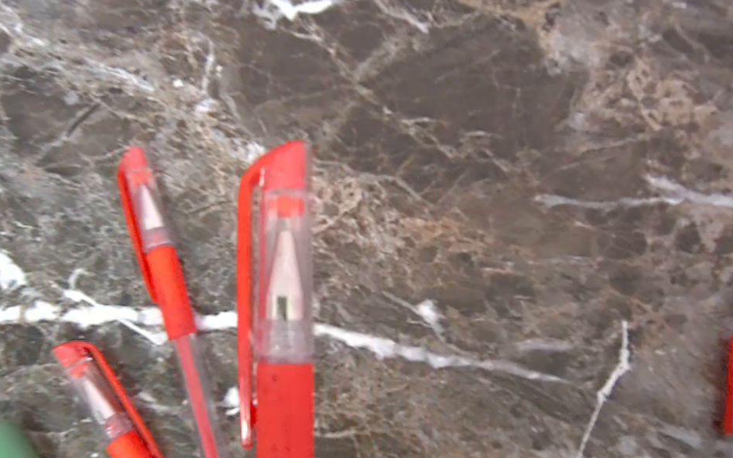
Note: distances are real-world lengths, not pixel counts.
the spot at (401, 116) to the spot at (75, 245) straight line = 0.13 m
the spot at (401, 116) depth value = 0.20 m
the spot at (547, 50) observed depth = 0.22 m
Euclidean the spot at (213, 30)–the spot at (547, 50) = 0.12 m
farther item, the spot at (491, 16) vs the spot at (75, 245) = The spot at (491, 16)
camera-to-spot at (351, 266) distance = 0.19 m
